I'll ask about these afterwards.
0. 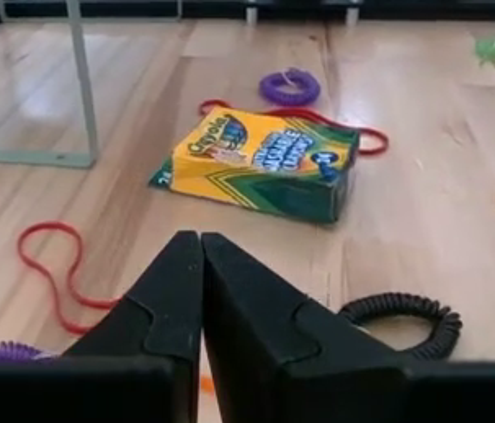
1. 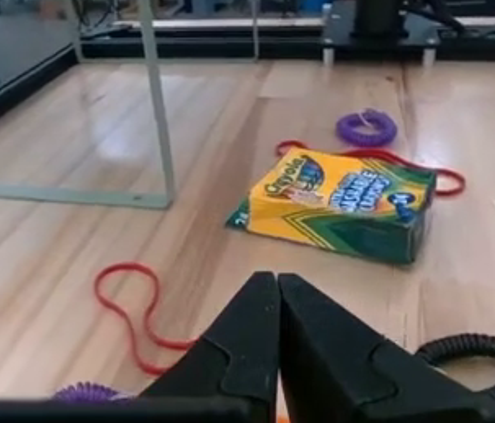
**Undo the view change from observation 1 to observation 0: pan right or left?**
Left.

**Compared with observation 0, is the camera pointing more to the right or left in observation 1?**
Left.

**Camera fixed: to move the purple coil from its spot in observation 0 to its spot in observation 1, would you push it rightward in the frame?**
Yes.

